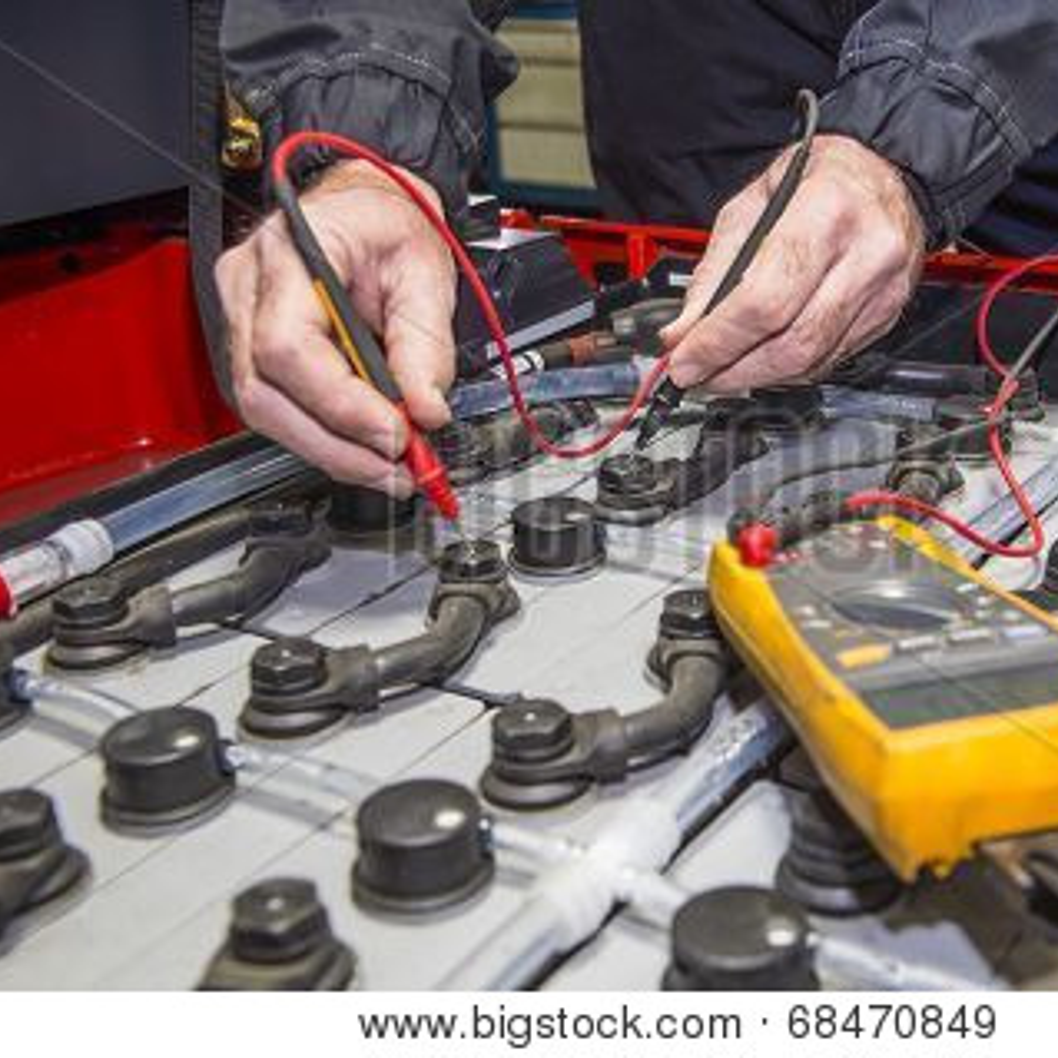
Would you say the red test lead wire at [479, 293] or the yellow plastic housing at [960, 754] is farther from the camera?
red test lead wire
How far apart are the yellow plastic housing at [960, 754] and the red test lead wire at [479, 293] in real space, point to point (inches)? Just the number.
13
